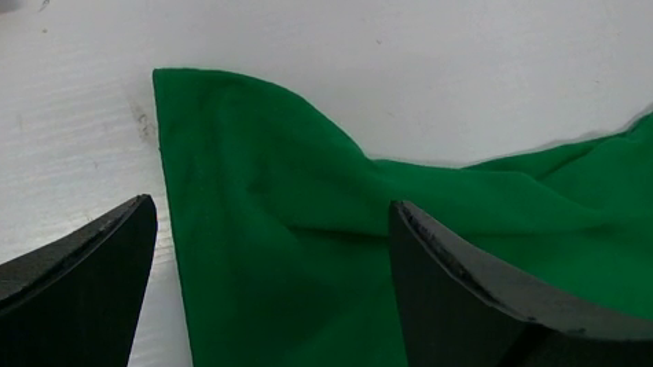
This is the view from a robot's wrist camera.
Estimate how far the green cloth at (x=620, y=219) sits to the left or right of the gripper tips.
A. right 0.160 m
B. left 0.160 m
A. right 0.160 m
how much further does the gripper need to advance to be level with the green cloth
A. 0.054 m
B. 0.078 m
A. 0.054 m
